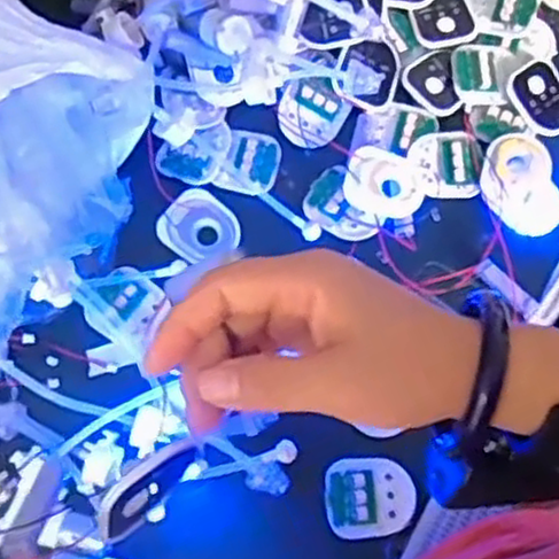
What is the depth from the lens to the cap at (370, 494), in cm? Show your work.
Edges: (323, 499), (417, 499)
Actual size parallel to the image plane ~ 6.3 cm
Size in pixels = 417 - 323 = 94 px
Focal length ~ 830 px
Distance from the camera = focal length * actual size / size in pixels = 830 * 6.3 / 94 = 55.6 cm
